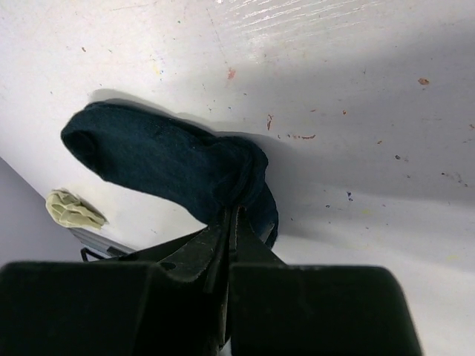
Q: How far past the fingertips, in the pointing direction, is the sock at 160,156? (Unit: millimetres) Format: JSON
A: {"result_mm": 48}
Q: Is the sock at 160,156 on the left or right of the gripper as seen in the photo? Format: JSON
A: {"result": "left"}
